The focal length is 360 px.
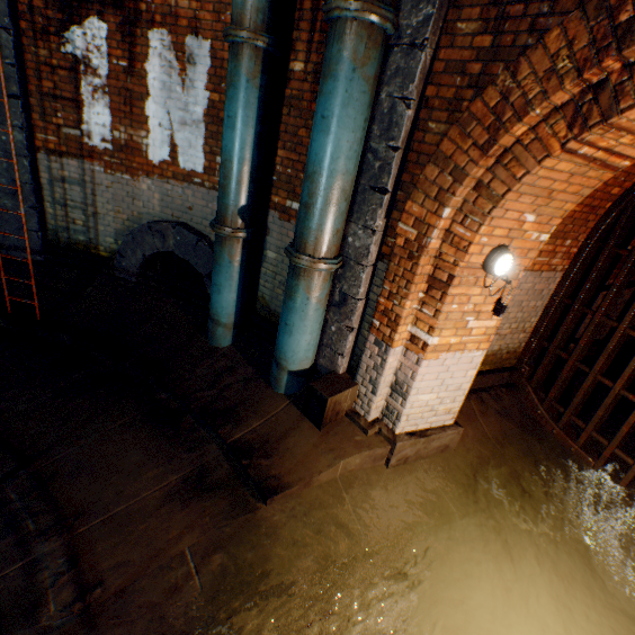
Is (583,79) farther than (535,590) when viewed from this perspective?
No

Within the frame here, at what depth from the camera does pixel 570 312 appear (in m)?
5.01

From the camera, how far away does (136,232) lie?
5.51 metres

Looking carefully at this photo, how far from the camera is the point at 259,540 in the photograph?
10.7 feet

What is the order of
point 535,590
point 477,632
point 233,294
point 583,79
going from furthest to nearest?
point 233,294
point 535,590
point 477,632
point 583,79

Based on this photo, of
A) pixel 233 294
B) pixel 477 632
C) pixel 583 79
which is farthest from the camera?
pixel 233 294

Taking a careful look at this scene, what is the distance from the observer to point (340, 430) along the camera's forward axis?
4.13 m

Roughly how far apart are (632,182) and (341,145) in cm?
371

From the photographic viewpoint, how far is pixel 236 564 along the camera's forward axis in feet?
10.1

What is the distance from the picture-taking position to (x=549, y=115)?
2.44m

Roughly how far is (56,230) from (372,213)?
5.41 m

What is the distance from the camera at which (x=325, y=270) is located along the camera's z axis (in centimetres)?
377

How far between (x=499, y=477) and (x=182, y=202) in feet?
18.4

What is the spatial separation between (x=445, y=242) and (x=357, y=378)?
1.86 metres

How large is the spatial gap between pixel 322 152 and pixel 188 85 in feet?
8.57

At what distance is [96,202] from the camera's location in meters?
5.63

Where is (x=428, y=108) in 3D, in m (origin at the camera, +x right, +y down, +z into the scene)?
(0.99, -1.86, 3.11)

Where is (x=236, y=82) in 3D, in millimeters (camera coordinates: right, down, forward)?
(-836, -2454, 3648)

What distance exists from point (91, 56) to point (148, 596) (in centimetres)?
617

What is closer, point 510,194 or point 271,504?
point 510,194

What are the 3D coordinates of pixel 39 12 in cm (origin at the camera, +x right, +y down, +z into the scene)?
(-363, -399, 455)

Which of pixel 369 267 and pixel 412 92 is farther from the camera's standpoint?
pixel 369 267

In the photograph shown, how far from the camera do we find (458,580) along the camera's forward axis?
3.46 meters
